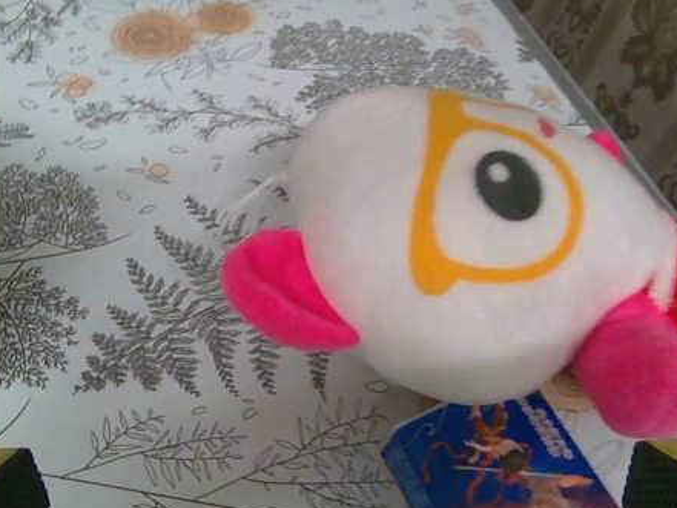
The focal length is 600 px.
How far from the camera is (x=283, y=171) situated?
0.878 ft

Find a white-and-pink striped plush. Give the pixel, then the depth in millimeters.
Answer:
(481,246), 152 millimeters

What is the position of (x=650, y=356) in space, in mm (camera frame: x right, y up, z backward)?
(77, -26, -149)

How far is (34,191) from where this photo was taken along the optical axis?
0.239 metres

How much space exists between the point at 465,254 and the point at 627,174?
6.8 centimetres

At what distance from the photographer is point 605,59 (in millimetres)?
391

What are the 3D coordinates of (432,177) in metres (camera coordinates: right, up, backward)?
(0.024, 0.020, -0.157)

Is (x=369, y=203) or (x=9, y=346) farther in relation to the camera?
(x=9, y=346)

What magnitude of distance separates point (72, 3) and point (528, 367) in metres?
0.291

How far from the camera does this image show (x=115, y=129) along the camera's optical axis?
10.41 inches

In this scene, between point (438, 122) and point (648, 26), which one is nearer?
point (438, 122)

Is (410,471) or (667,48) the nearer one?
(410,471)

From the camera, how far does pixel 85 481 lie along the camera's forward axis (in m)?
0.182

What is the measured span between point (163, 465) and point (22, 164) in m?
0.141

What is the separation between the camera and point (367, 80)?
313 mm

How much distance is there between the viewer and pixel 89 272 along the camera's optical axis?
22.2cm

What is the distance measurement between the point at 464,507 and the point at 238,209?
0.143 meters

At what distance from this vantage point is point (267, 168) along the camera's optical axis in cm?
26.7
